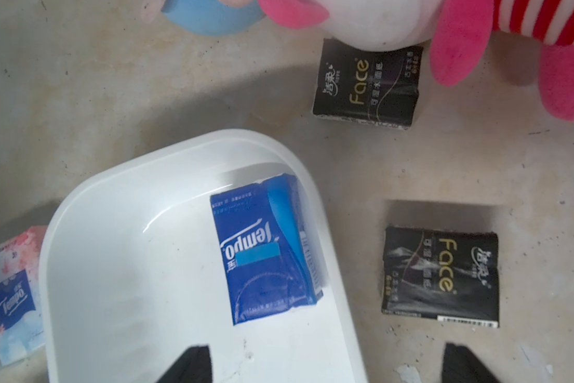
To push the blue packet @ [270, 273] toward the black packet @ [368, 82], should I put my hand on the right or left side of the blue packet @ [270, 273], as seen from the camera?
left

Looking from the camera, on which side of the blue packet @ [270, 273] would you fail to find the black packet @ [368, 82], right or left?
left

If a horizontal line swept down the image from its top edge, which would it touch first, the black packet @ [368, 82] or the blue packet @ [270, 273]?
the black packet

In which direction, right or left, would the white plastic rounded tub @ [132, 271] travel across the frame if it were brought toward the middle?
right

